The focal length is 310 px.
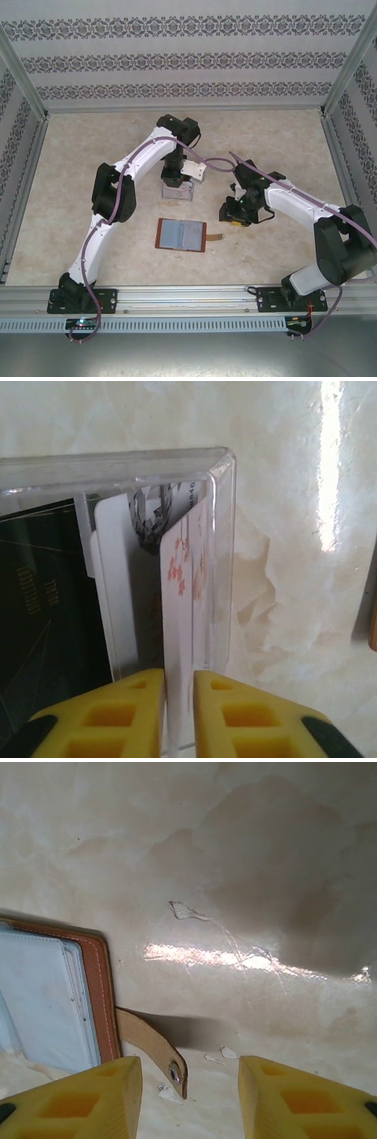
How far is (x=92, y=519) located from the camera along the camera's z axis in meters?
0.074

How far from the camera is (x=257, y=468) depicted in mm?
124

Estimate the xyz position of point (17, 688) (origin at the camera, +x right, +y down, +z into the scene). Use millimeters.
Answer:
(-50, 34, 87)

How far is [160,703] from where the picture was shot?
76 millimetres

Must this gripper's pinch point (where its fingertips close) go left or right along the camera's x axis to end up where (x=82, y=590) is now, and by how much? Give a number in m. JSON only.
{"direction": "left", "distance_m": 0.030}

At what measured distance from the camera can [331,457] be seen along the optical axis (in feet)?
0.416

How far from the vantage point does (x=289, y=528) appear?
0.137m

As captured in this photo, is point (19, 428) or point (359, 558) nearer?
point (19, 428)

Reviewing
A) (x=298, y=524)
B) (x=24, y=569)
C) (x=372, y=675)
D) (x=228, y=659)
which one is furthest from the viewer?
(x=372, y=675)

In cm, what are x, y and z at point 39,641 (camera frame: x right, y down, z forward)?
(-4.4, 2.1, 8.8)

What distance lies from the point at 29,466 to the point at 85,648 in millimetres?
70

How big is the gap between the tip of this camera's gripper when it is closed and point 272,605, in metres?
0.076

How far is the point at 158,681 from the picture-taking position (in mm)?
80

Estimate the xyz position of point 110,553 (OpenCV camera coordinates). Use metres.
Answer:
(-0.020, -0.004, 0.079)

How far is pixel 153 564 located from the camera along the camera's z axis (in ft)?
0.291

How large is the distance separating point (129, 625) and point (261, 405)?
0.303 ft

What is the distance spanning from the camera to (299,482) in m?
0.129

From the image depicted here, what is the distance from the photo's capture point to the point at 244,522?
0.437 ft

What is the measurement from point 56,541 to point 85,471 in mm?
38

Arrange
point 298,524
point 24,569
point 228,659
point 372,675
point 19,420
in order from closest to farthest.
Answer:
point 24,569 < point 19,420 < point 298,524 < point 228,659 < point 372,675

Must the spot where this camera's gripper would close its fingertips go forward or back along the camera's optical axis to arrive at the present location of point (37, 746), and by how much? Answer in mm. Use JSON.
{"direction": "back", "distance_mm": 41}

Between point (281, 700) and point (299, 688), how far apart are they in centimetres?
12.5

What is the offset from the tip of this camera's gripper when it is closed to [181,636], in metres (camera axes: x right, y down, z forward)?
(0.001, -0.016, -0.005)

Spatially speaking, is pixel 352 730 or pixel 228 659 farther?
pixel 352 730

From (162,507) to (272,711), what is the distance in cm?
5.9

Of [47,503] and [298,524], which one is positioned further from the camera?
[298,524]

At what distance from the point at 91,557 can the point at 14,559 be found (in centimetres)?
2.1
